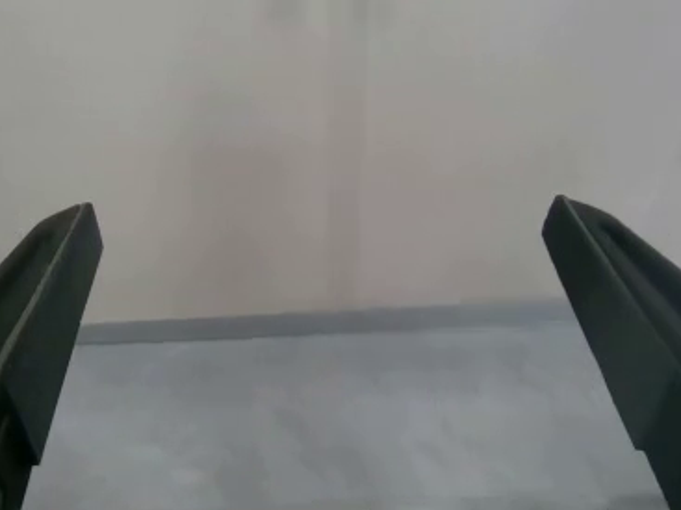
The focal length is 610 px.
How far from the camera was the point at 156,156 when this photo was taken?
618 millimetres

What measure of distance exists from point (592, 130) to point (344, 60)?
283mm

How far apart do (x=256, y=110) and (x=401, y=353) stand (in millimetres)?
459

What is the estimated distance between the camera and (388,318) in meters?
0.928

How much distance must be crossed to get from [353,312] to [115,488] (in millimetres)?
409

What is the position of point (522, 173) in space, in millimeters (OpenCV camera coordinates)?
(199, -91, 691)

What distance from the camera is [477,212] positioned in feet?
2.371

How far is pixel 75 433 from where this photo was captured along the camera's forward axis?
2.566 feet

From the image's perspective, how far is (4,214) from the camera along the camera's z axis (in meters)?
0.647

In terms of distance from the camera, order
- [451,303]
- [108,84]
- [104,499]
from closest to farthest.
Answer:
[108,84] < [104,499] < [451,303]

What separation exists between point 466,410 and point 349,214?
0.335m

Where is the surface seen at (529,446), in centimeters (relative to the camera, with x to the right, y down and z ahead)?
(24.2, 24.9, 80.7)

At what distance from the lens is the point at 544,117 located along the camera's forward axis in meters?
0.641

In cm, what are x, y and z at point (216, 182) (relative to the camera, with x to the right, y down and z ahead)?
(-13.9, -7.9, 64.9)

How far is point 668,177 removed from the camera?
71.9 cm

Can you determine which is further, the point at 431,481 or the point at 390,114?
the point at 431,481

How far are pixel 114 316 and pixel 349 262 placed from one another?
0.322m

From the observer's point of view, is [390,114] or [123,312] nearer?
[390,114]

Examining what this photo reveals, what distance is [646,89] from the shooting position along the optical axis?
0.633 m

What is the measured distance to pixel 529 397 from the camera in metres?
0.856

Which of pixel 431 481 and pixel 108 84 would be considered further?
pixel 431 481

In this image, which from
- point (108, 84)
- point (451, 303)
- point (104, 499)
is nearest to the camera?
point (108, 84)

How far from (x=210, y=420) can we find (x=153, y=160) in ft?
1.260
